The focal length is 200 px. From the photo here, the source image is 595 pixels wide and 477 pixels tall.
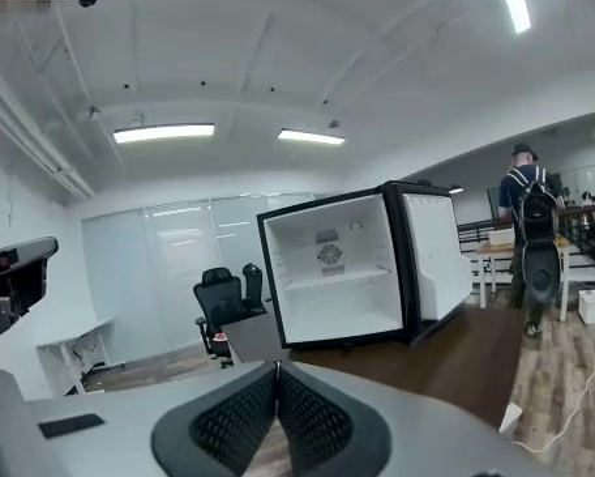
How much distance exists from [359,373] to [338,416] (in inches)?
19.85

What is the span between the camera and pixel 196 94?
2417 mm

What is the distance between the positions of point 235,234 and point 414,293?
326.7 centimetres

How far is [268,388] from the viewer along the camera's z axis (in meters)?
0.083

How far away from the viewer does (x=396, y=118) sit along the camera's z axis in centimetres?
335.4

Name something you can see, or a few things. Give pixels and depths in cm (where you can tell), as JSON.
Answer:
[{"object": "backpack", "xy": [536, 242]}, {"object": "fridge", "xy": [341, 281], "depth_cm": 63.0}]

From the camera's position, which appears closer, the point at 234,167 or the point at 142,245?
the point at 142,245

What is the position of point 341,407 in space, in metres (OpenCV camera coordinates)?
(0.017, 0.059, 0.055)

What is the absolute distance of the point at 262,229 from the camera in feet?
2.131

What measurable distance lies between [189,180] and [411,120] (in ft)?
13.321

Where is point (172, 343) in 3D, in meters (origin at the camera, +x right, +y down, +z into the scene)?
(-2.003, 1.636, 2.530)

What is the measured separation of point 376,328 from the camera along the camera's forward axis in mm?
582

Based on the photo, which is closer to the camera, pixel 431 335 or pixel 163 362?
pixel 431 335

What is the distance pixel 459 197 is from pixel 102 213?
6.160m

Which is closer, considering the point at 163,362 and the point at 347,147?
the point at 163,362

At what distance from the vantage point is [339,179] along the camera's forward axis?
4991mm

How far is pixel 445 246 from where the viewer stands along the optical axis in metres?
0.633

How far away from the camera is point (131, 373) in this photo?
1884mm
